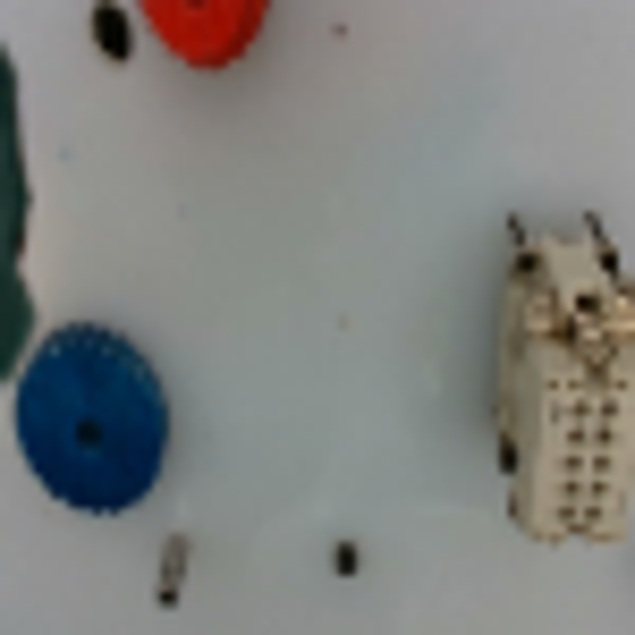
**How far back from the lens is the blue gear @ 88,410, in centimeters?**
It's 34.9 cm away.

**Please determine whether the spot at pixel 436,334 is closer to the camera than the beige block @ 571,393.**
No.

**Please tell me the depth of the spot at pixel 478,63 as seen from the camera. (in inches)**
10.9 in, roughly.

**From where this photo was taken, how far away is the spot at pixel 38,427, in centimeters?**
It's 35.5 cm away.

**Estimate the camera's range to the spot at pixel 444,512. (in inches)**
About 14.0 in.

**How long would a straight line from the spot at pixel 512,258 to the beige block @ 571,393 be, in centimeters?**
I'd say 9.8 cm.

